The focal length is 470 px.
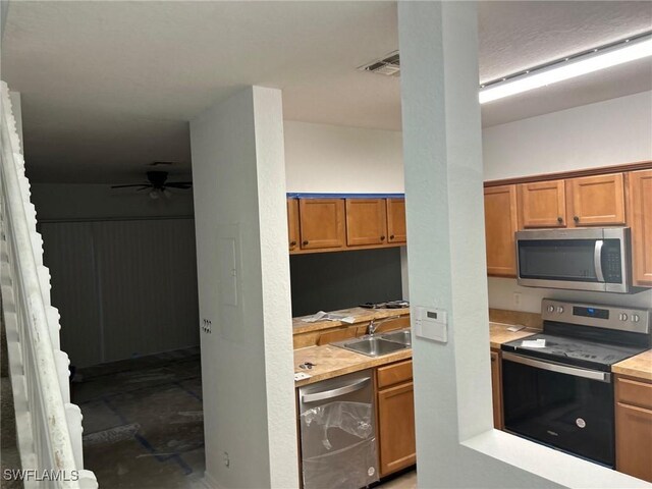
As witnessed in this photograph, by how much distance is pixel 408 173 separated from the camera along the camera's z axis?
5.67ft

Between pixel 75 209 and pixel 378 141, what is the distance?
201 inches

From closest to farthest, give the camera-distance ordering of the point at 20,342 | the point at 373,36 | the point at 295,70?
the point at 20,342 < the point at 373,36 < the point at 295,70

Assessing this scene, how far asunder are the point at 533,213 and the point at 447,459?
236cm

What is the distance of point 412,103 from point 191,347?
704cm

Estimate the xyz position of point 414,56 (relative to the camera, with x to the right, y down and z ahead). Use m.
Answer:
(0.32, -0.67, 1.67)

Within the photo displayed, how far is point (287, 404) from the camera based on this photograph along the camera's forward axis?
2.76 m

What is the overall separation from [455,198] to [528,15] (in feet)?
2.84

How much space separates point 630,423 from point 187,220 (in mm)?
6787

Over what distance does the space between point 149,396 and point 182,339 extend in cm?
233

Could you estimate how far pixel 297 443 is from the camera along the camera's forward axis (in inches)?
112

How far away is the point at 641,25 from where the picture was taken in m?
1.98

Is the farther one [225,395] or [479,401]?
[225,395]

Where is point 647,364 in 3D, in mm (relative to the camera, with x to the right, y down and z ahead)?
(1889, 704, 2748)

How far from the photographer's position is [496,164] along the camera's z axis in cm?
409

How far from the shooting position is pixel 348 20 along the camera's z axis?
182cm

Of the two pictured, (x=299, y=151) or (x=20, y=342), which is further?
(x=299, y=151)

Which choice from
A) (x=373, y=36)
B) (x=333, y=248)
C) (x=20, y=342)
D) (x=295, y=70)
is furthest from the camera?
(x=333, y=248)

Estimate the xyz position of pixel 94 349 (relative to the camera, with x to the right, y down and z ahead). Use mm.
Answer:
(-3459, 1574, 6977)

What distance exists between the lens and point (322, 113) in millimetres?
3303

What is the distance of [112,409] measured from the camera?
5172 millimetres

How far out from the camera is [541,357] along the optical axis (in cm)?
312

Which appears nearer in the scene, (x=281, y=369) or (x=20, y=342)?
(x=20, y=342)
